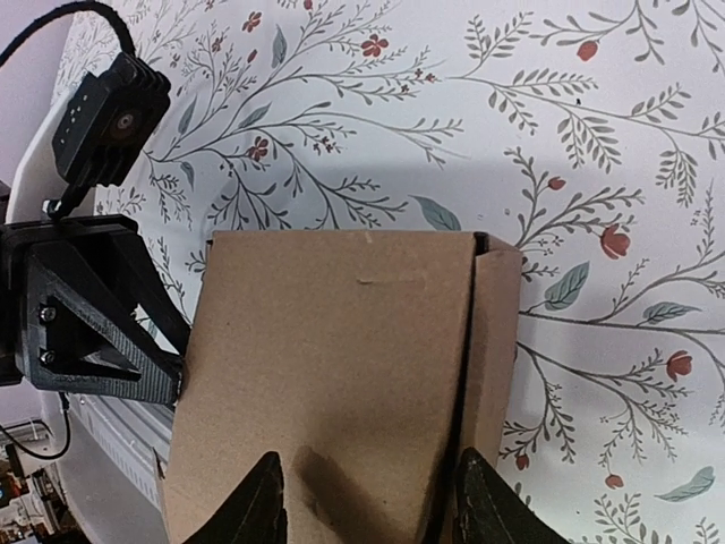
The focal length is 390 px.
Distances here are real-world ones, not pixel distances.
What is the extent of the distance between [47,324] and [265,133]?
6.04 inches

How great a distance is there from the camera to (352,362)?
101 millimetres

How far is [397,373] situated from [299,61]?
0.595 ft

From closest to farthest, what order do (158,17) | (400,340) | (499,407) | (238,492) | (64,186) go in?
(238,492) → (400,340) → (499,407) → (64,186) → (158,17)

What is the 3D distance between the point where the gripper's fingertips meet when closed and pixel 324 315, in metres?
0.045

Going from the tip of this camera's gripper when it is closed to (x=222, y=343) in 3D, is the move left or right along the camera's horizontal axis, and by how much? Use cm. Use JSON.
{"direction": "left", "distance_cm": 5.0}

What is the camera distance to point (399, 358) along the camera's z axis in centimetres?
9.6

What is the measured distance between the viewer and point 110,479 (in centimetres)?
38.7

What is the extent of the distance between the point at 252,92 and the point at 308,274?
0.158 meters

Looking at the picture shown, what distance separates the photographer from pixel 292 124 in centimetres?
20.0

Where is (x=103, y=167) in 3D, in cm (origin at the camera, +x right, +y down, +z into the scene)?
(-10.7, -4.2, 13.0)

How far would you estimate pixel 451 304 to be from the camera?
0.092 m

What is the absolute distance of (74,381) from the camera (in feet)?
0.412

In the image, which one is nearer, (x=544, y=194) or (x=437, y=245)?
(x=437, y=245)

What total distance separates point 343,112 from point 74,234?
0.141 meters

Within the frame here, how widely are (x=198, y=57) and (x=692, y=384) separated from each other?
355 millimetres

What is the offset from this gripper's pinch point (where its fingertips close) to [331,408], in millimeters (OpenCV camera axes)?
(-10, -15, 7)

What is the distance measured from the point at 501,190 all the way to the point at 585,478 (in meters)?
0.130

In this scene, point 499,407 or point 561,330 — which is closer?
point 499,407

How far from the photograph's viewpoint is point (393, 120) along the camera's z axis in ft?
0.558

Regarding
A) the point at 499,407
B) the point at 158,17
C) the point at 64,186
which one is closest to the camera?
the point at 499,407

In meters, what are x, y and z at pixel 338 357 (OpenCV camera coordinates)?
(-0.007, 0.024, 0.104)

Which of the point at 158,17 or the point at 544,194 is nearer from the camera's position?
the point at 544,194

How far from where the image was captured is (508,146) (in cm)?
14.5

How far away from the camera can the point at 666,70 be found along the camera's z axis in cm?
10.8

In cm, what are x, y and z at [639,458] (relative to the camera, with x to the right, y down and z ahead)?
(11.5, 7.9, 12.0)

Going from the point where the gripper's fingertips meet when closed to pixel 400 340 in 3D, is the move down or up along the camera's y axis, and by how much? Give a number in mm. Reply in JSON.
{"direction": "up", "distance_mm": 35}
